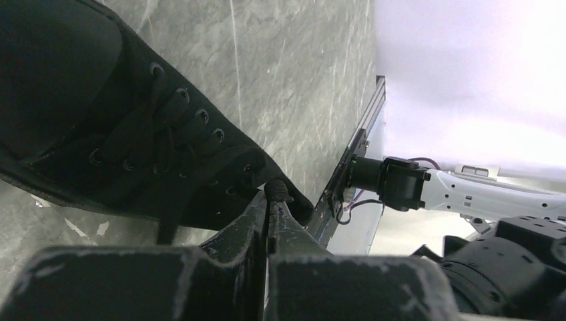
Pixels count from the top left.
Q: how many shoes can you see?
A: just one
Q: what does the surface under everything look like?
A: it's a grey surface with lighter, marble-like streaks.
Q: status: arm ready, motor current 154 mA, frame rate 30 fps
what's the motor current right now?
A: 154 mA
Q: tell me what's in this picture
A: a black lace-up shoe lies on a grey surface with a dark gripper reaching in at the bottom, and part of a white and black robot arm is at the right.
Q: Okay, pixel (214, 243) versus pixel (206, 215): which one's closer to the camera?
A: pixel (214, 243)
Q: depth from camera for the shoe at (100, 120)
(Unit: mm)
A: 122 mm
